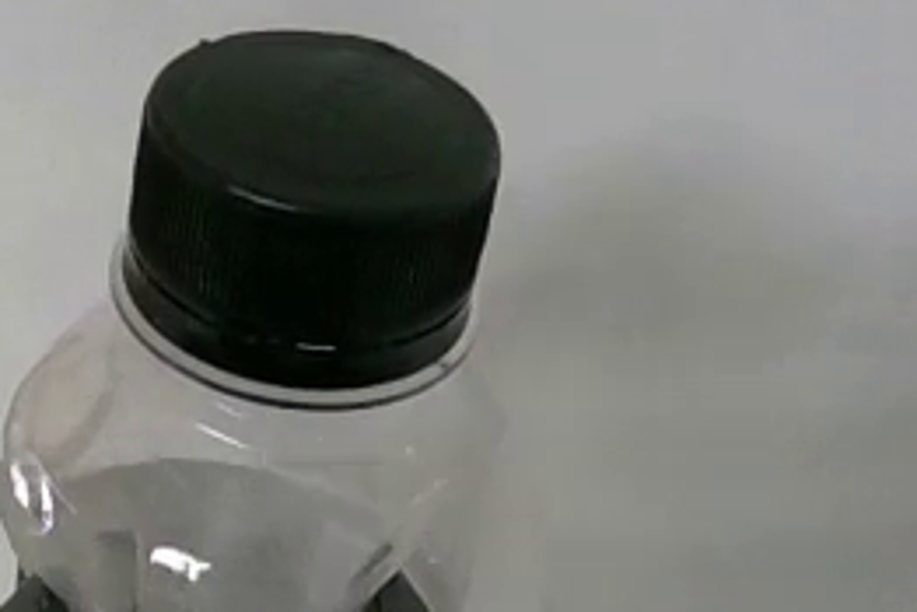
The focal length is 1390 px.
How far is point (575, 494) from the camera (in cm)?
22.1
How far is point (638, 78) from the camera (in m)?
0.191
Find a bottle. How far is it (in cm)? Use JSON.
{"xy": [253, 442], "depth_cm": 11.9}
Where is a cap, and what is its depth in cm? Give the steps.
Location: (316, 173)
Edges: (136, 181), (485, 239)
Apparent size = √((485 - 136)² + (239 - 181)²) = 354 px
Actual size ≈ 3.0 cm
Distance from the camera = focal length × actual size / apparent size = 1390 × 3.0 / 354 = 11.8 cm
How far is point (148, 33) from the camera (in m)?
0.241
